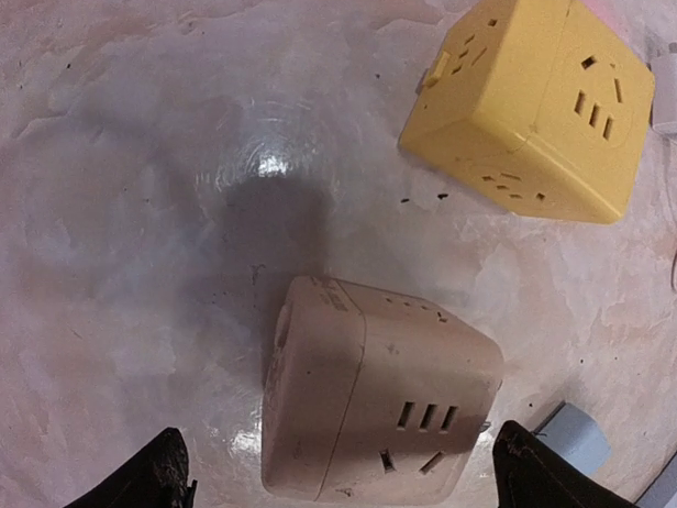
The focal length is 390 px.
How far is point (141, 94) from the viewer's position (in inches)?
4.74

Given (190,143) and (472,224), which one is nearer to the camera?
(190,143)

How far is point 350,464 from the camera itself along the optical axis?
89 millimetres

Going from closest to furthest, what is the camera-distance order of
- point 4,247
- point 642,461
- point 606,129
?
point 606,129, point 4,247, point 642,461

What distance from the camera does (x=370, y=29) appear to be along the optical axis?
5.16 inches

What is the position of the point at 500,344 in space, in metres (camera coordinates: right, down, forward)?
(0.071, 0.040, 0.158)

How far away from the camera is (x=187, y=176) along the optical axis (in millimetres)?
128

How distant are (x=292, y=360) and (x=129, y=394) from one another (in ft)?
0.306

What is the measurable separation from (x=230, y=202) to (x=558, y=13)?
12.1 centimetres

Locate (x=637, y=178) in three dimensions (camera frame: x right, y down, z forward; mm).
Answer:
(161, -41, 162)

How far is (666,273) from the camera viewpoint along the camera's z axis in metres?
0.176

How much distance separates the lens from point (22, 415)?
0.414 ft

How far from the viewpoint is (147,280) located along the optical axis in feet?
0.426

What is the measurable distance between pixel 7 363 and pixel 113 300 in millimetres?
69

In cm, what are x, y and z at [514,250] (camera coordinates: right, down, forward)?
(7.5, -0.2, 15.3)

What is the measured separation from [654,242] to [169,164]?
0.245 metres

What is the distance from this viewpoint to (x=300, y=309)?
93 millimetres

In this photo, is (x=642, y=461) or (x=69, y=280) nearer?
(x=69, y=280)

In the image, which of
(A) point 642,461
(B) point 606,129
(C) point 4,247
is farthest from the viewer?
(A) point 642,461

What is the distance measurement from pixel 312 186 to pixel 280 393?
7.4cm

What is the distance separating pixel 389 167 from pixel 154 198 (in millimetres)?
86

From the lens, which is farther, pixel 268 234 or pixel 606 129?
pixel 268 234

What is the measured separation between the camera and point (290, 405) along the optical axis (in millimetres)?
86
